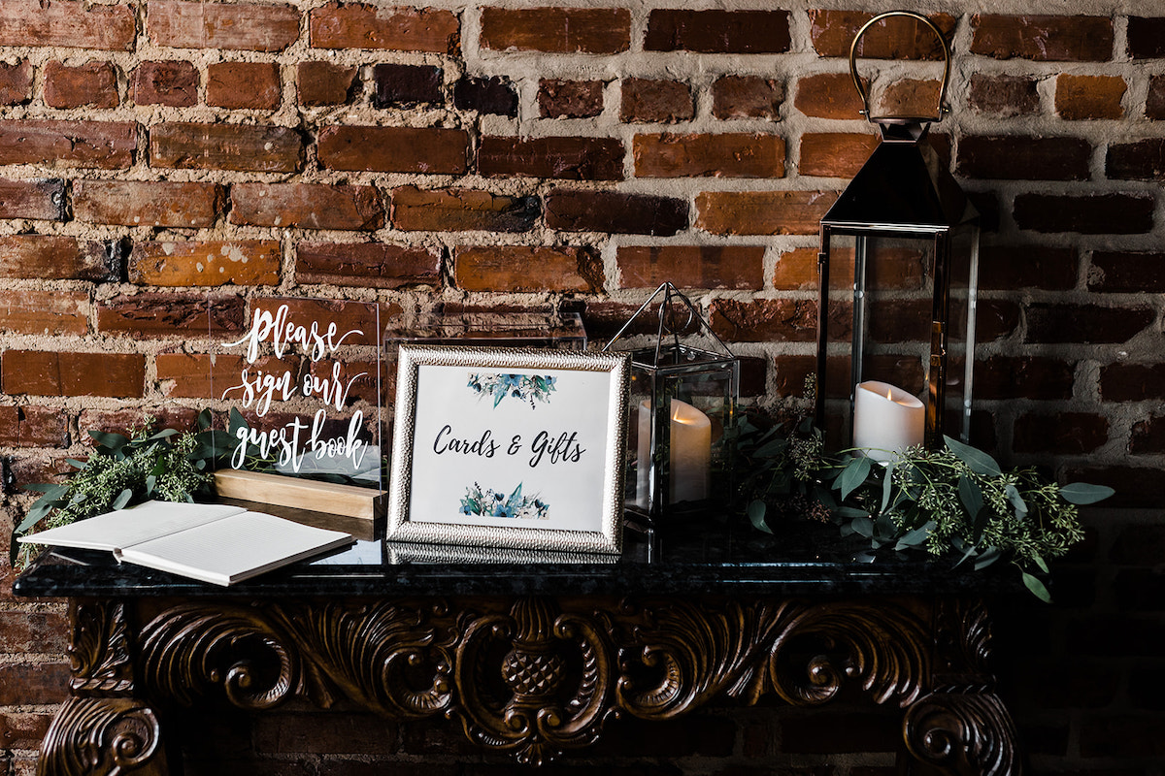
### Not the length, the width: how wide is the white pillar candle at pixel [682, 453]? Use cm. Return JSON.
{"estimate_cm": 8.7}

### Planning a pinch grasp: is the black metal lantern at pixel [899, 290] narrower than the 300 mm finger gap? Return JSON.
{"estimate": true}

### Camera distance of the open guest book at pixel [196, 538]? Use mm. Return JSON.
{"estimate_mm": 1262}

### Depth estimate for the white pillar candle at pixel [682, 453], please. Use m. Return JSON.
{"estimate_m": 1.345}

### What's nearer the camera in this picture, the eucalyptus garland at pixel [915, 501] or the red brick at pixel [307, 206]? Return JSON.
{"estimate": "eucalyptus garland"}

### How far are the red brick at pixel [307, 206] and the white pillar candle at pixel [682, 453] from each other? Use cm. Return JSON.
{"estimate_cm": 63.2}

